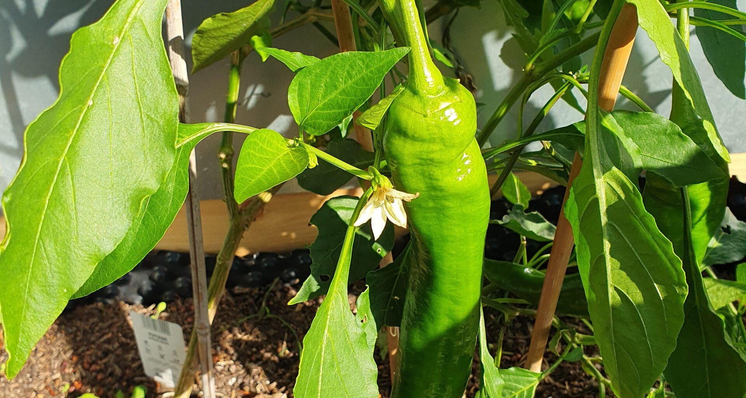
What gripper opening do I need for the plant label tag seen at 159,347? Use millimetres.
Something like 34 millimetres.
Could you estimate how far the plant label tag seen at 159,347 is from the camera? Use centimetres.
Depth: 49.3 centimetres.
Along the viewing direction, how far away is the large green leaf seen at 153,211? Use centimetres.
I'd estimate 27.3 centimetres.
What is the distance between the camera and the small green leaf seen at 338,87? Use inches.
About 10.2 inches.
